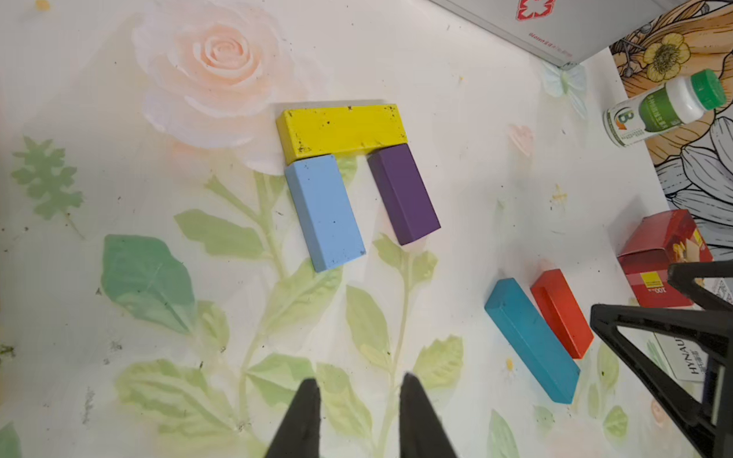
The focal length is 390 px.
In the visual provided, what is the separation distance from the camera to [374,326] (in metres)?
0.244

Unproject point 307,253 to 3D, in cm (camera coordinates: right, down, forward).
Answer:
(-3.5, 1.2, 23.0)

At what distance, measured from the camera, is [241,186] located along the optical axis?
21.7cm

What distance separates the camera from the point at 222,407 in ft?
0.627

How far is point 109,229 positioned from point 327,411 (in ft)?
0.453

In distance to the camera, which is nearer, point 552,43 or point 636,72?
point 552,43

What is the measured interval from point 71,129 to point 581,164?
1.480 feet

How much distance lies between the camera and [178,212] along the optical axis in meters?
0.196

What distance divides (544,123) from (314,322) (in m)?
0.322

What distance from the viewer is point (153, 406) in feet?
0.580

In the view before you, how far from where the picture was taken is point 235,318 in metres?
0.202

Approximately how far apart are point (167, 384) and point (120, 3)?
18.6cm

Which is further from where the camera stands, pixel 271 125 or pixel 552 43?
pixel 552 43

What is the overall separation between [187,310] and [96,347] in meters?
0.037

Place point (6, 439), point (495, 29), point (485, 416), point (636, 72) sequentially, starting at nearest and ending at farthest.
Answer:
1. point (6, 439)
2. point (485, 416)
3. point (495, 29)
4. point (636, 72)

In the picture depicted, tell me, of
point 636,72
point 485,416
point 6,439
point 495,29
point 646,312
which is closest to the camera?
point 6,439

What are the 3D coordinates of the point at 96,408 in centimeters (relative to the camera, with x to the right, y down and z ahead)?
(-11.0, 6.7, 16.6)

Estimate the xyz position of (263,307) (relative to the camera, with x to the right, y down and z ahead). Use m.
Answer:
(-0.054, 0.037, 0.210)

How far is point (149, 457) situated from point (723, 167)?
702 mm

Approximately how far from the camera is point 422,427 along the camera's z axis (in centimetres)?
8.1

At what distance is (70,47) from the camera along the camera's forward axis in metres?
0.184

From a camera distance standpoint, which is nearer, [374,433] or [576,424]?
[374,433]

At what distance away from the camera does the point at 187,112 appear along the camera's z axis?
8.20 inches
